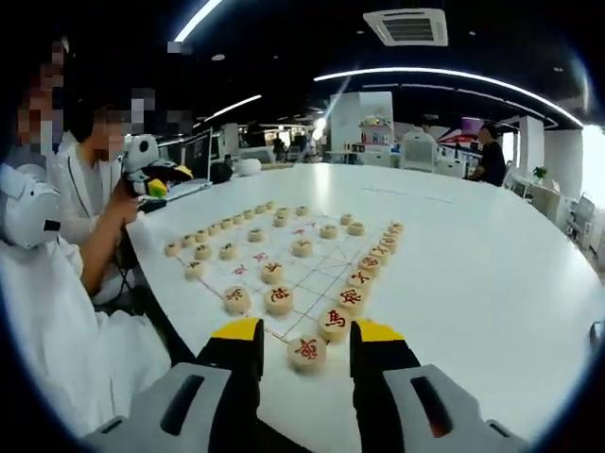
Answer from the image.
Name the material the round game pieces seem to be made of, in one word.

Wood

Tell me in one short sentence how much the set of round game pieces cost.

I can't tell the cost of the game pieces from a photo.

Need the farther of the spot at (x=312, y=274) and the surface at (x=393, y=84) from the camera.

the surface at (x=393, y=84)

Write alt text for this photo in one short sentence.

A gripper reaches toward round Chinese chess pieces set out on a white table in an office-like room.

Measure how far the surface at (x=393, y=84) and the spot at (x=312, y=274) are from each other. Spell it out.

five hundred seventy-one centimetres

